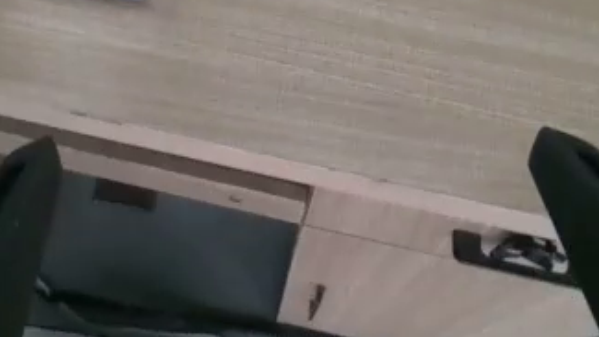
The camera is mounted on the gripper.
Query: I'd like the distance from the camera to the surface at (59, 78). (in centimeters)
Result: It's 37.7 centimeters away.
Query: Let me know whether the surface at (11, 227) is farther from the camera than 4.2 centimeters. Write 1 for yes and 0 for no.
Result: 1
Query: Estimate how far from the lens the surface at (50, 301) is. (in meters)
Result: About 0.995 meters from the camera.
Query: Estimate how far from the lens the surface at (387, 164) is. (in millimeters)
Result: I'd estimate 374 millimeters.
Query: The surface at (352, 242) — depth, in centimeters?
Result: Approximately 51.9 centimeters.
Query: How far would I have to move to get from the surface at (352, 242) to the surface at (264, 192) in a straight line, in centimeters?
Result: The distance is about 10.4 centimeters.
